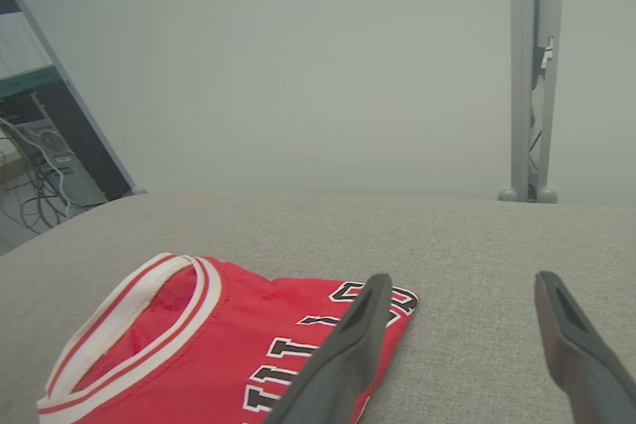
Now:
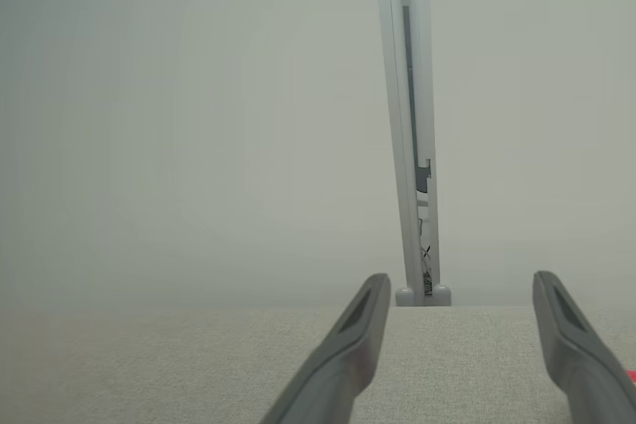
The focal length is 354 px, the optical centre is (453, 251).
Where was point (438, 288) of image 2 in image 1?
[543, 191]
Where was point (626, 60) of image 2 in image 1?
out of view
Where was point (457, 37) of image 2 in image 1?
out of view
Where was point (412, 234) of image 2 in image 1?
[522, 125]
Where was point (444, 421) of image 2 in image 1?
[586, 309]
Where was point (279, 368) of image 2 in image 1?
[410, 246]
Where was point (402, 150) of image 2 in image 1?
[520, 22]
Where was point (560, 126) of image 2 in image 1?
out of view
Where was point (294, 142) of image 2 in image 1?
[402, 18]
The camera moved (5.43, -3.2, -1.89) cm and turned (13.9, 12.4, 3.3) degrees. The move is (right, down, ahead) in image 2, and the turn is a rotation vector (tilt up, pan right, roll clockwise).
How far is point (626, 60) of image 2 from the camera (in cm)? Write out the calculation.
Match in image 1: out of view, so can't triangulate
Depth ~ 58.8 cm
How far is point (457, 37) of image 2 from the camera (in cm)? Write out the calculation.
Match in image 1: out of view, so can't triangulate
Depth ~ 58.2 cm
